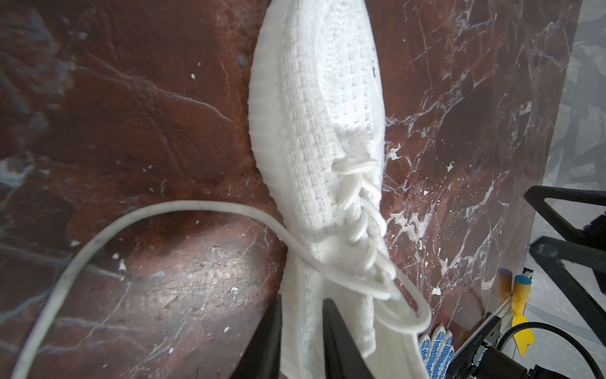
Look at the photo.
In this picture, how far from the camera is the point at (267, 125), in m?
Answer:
Approx. 0.108 m.
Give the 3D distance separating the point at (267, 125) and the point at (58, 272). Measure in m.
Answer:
Approx. 0.110 m.
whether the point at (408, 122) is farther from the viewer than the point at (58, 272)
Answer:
Yep.
